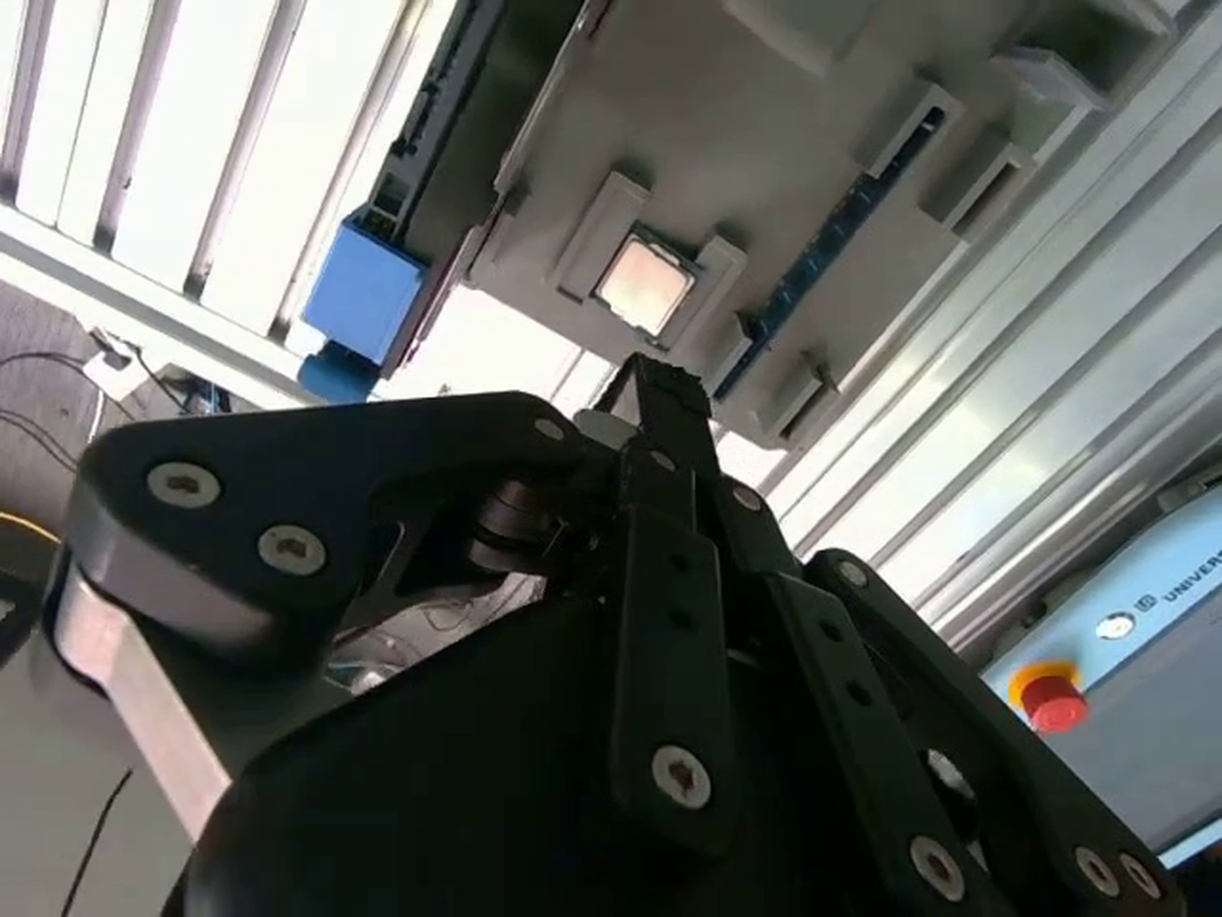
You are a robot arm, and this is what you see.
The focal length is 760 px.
**Poking the chip at pixel (646, 283) so it drifts away from the blue rail at pixel (363, 287): left or right side, as the camera sees it?**
left

**Taking x to grow rightward, would the offset dx = x_object - x_centre for the blue rail at pixel (363, 287) be negative or positive?**
negative

